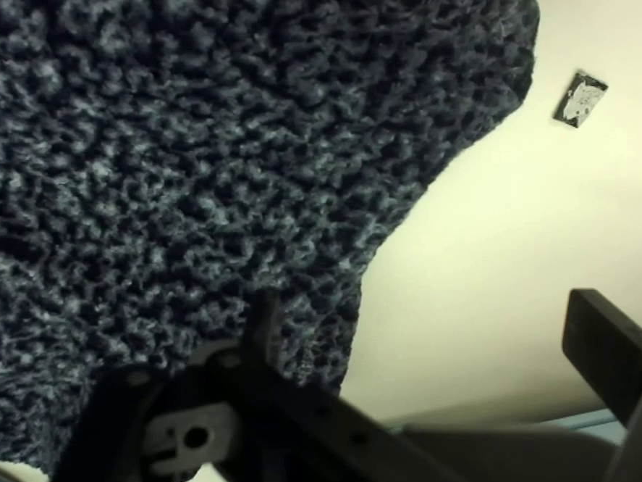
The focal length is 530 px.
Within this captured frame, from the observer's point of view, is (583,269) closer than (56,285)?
No

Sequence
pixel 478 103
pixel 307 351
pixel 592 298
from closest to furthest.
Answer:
pixel 592 298
pixel 478 103
pixel 307 351

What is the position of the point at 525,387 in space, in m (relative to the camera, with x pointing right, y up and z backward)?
(0.148, -0.106, -0.387)

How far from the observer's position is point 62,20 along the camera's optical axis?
193 mm

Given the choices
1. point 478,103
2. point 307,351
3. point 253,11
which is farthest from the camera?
point 307,351

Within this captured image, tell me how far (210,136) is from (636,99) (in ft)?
0.732

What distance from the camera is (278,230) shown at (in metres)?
0.236

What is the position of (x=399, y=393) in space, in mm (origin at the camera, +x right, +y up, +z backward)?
(55, -107, -375)

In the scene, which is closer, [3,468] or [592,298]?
[592,298]

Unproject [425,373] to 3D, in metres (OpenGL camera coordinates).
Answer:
(0.072, -0.092, -0.369)

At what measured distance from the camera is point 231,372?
0.109 m

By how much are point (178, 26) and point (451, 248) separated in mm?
201

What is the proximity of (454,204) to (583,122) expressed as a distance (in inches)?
3.10

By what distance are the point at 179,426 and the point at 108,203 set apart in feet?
0.531

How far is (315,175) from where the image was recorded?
0.749ft

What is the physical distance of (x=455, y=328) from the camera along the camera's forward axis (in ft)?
1.151

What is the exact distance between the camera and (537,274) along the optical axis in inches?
13.21

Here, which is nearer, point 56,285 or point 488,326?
point 56,285

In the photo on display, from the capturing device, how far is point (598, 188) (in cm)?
30.8

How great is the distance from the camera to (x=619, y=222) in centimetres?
32.1

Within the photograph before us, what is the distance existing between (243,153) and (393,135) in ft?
0.213

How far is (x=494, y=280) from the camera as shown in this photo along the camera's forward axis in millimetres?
335

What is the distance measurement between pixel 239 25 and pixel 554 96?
0.570ft
